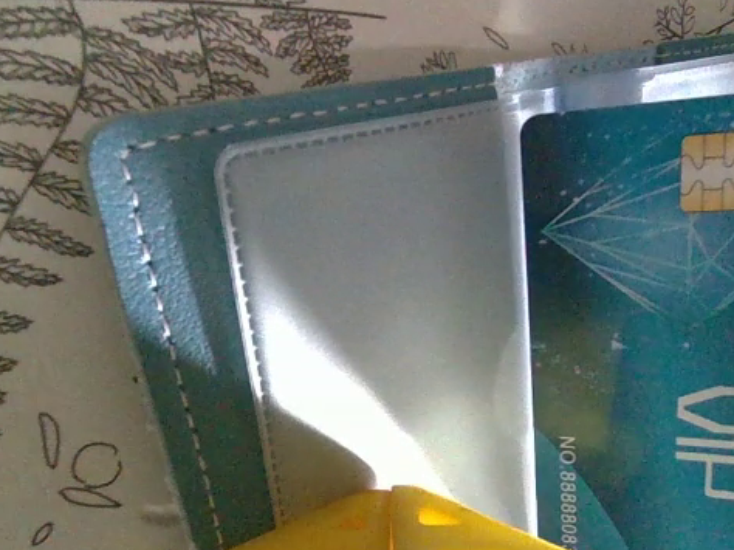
State how much farther from the camera the spot at (629, 538) is than the spot at (3, 47). Tell me briefly.

Around 35 millimeters, I think.

i need the depth for the open holder at pixel (150, 329)
Tell me briefly.

It's roughly 67 millimeters from the lens.

how far between the teal credit card at pixel (654, 344) and the open holder at pixel (150, 329)
Tell me briefly.

Around 74 millimeters, point to point.

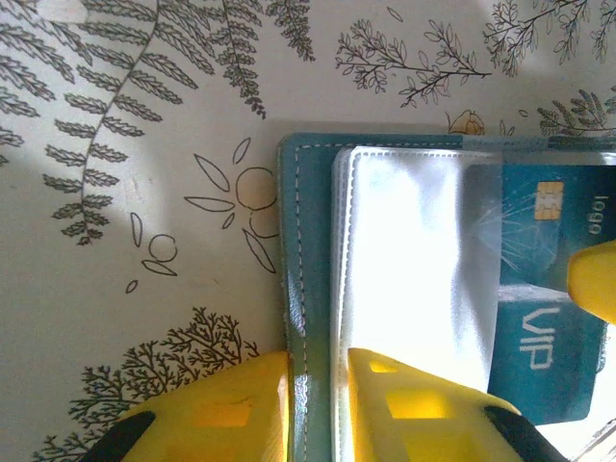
i need the depth for the spot at (117, 238)
Tell me briefly.

It's roughly 74 millimeters from the lens.

how far between the spot at (117, 238) and the spot at (466, 308)
Tell me briefly.

Around 93 millimeters, point to point.

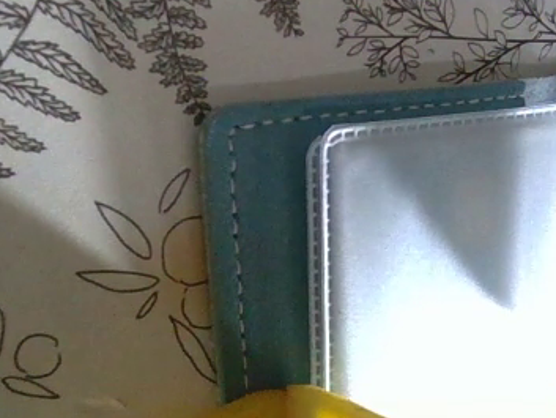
i need the depth for the spot at (481, 87)
Tell me briefly.

It's roughly 104 millimeters from the lens.

how far between the spot at (481, 87) and the open card holder at pixel (259, 242)
Tell me briefly.

Around 48 millimeters, point to point.

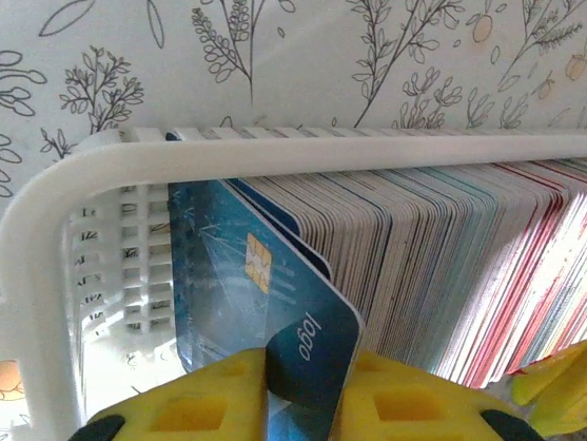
i need the depth for the blue card at pixel (234, 264)
Tell me briefly.

It's roughly 92 millimeters from the lens.

how far between the spot at (315, 369) and the blue card at pixel (234, 264)
Tell me briefly.

Around 30 millimeters, point to point.

